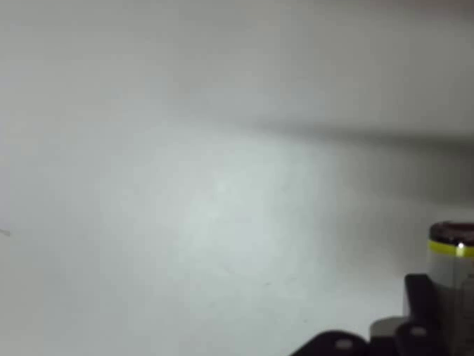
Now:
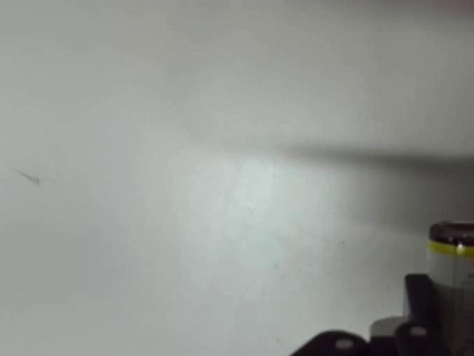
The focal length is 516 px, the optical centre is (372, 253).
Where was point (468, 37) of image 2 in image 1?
[364, 123]
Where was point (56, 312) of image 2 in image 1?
[24, 342]
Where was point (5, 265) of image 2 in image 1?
out of view
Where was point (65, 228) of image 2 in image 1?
[33, 272]
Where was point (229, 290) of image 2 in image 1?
[174, 323]
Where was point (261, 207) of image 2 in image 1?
[200, 255]
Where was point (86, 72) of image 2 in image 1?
[53, 146]
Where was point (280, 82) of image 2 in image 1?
[214, 155]
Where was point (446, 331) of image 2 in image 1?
on the gripper
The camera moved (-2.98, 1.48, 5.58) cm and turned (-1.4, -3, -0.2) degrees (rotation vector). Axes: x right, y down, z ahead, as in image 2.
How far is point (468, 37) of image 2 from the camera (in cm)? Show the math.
In image 1: (364, 123)
Lens distortion: small
Corrected for the turn = (364, 123) rotated by (1.4, 3, 0.2) degrees = (392, 109)
Shift in x = 392 - 468 = -76 px
Pixels from centre = 392 - 372 = 20 px
Depth = (focal length * move right - pixels from centre * move ahead) / shift = (516 * (-2.98) - 20 * 5.58) / (-76) = (-1537.68 - 111.6) / (-76) = -1649.28 / (-76) = 21.7 cm
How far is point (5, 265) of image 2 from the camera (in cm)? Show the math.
In image 1: out of view, so can't triangulate
Depth by eye: about 25.1 cm
